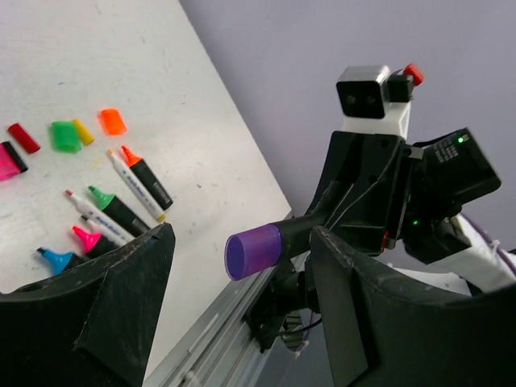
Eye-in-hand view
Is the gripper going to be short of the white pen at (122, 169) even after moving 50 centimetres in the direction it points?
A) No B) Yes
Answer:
A) No
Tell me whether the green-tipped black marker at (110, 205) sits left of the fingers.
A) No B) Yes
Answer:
B) Yes
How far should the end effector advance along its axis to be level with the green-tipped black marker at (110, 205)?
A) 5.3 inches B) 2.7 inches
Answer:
A) 5.3 inches
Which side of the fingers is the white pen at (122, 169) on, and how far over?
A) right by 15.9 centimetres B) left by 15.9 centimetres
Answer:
B) left by 15.9 centimetres
